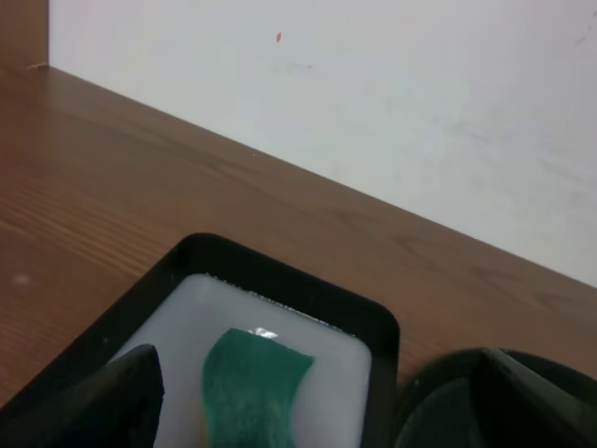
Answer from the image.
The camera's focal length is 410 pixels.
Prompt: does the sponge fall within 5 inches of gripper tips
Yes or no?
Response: no

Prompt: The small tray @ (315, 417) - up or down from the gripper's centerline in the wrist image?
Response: down

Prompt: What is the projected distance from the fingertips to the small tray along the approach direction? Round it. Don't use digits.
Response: five inches

